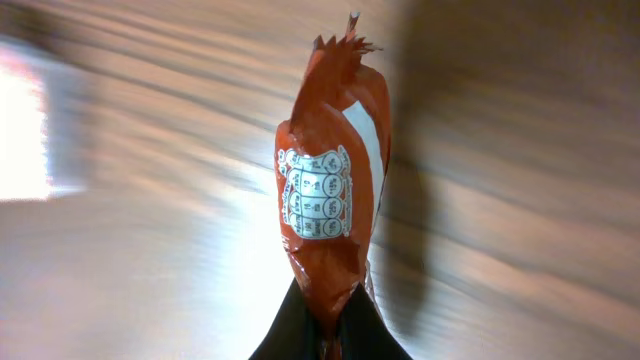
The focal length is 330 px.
Question: Who's farther from the camera here, the surface at column 63, row 185 or the surface at column 67, row 280?
Answer: the surface at column 67, row 280

Question: Depth of the surface at column 271, row 37 from the viewer (centimetres)? No need to be exact.
Answer: roughly 13 centimetres

Question: Which is further off, the surface at column 509, row 135 or the surface at column 133, row 80?
Answer: the surface at column 133, row 80

Question: Give the depth of the surface at column 286, row 100 relative to the camera. Give it in centimetres. No need to be exact.
Answer: roughly 14 centimetres

Question: Find the distance between the surface at column 579, row 216 and the camera. Give it in centimetres. No need to be exact.
Answer: roughly 12 centimetres

